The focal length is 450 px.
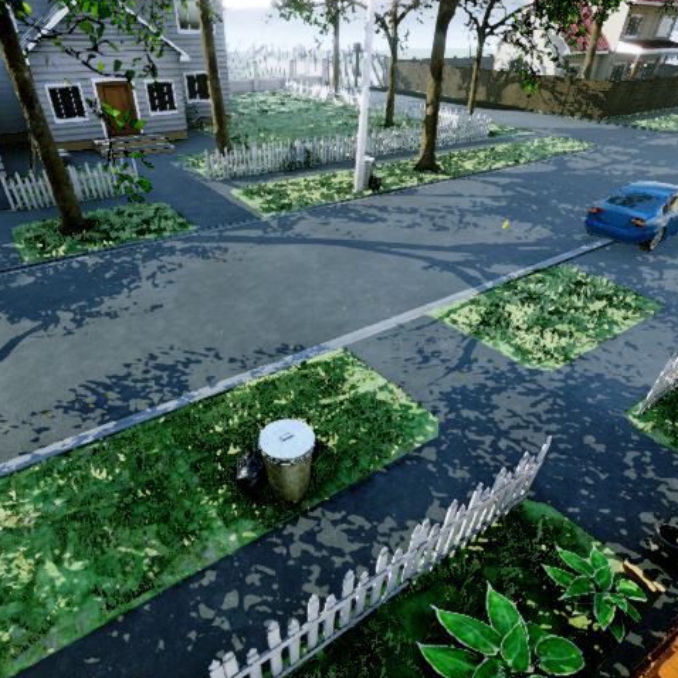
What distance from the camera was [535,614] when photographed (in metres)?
4.61

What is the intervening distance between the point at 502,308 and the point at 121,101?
1928cm

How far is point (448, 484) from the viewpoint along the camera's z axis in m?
6.00

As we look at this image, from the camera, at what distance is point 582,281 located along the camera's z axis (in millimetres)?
11473

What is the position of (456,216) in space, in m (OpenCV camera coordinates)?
(3.73, -3.93, 15.22)

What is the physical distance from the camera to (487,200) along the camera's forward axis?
16.7 metres

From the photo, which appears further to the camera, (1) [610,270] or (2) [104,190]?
(2) [104,190]

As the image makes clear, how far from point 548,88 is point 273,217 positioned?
95.2ft

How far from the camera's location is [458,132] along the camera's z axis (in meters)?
24.0

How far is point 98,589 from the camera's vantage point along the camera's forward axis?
4570 mm

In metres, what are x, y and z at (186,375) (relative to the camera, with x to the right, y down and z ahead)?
(-2.70, 0.65, 7.82)

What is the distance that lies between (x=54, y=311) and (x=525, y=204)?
14.9 m

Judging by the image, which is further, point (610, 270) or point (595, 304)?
point (610, 270)

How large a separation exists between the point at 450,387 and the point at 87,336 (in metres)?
6.90

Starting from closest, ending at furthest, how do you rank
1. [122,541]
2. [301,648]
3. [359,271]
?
[301,648]
[122,541]
[359,271]

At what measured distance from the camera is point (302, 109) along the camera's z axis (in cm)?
3096

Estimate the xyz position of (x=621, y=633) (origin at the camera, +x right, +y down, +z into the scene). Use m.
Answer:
(2.64, 2.77, 4.27)

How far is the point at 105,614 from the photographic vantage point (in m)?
4.36

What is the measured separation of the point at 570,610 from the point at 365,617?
213 centimetres

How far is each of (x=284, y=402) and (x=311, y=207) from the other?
9.83m

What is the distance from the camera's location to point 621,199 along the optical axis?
13465 millimetres

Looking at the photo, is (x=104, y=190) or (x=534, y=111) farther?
(x=534, y=111)

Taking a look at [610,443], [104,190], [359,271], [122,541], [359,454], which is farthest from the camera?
[104,190]
